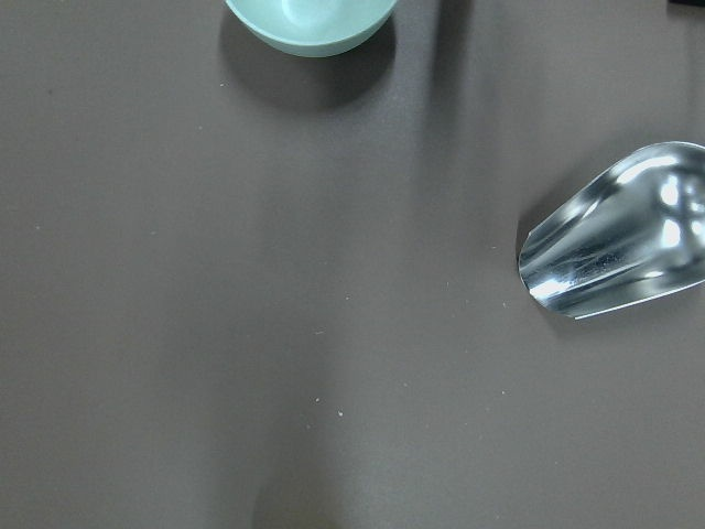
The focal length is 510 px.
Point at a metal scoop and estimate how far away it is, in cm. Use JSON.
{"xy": [622, 245], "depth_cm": 35.5}
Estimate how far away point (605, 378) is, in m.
0.370
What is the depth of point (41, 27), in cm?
39.7
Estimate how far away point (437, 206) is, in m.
0.382
